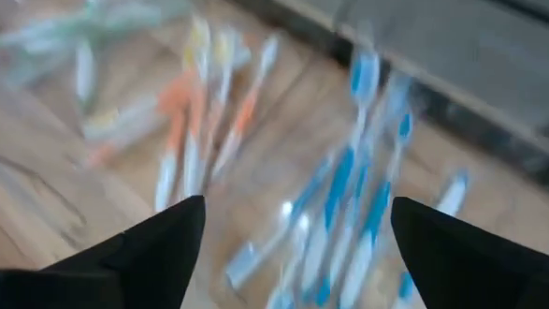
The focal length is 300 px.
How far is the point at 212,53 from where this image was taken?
0.945ft

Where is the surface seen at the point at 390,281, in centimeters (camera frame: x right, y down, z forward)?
(9.0, 9.9, 23.7)

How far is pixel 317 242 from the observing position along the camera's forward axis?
24.6 cm

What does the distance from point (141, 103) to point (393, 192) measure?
253 mm

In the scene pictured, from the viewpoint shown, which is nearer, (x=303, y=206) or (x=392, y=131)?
(x=303, y=206)

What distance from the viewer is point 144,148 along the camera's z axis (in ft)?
0.930

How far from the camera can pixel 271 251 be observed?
249mm

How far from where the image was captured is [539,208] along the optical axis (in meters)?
0.256

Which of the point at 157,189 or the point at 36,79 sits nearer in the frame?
the point at 157,189

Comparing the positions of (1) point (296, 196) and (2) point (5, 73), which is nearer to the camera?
(1) point (296, 196)

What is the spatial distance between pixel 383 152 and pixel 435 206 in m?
0.062

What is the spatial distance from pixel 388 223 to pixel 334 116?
11.0cm

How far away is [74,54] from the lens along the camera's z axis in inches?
12.92

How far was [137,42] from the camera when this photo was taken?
0.339 metres

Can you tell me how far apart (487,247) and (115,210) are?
0.905ft

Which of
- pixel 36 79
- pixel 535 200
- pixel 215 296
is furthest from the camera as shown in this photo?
pixel 36 79

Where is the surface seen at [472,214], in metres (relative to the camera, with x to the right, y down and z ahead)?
(0.166, 0.051, 0.255)

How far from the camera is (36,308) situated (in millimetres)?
40

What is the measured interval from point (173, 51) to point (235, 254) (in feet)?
0.741

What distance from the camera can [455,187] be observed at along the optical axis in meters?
0.261

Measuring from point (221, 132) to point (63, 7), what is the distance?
0.280 metres

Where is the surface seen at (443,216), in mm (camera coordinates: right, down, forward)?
(49, 18, 88)

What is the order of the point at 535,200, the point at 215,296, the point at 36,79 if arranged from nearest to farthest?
the point at 215,296, the point at 535,200, the point at 36,79
